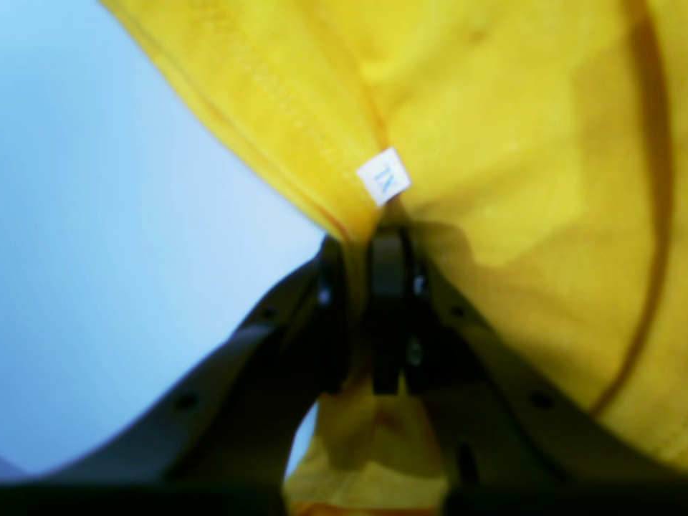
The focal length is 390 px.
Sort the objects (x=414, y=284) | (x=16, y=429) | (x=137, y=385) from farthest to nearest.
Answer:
(x=16, y=429)
(x=137, y=385)
(x=414, y=284)

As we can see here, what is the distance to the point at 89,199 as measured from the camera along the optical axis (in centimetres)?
15.8

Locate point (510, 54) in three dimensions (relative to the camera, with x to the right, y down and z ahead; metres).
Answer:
(0.041, -0.050, 0.094)

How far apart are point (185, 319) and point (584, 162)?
15.7 cm

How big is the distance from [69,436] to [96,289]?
143mm

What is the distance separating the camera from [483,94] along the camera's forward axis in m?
0.098

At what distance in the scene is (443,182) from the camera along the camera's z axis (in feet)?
0.355

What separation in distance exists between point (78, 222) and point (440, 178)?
0.485ft

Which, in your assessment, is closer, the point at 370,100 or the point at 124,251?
the point at 370,100

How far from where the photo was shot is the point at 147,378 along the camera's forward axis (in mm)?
198

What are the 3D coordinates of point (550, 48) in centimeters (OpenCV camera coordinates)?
(5.0, -5.1, 9.1)

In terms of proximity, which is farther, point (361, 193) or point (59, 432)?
point (59, 432)

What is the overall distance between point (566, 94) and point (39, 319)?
25.4 cm

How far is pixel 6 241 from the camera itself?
19.0cm

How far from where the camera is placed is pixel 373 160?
11.1 cm

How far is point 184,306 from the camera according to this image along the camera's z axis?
166mm

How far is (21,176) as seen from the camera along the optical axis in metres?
0.166

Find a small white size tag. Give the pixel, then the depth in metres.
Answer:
(385, 176), 0.111 metres
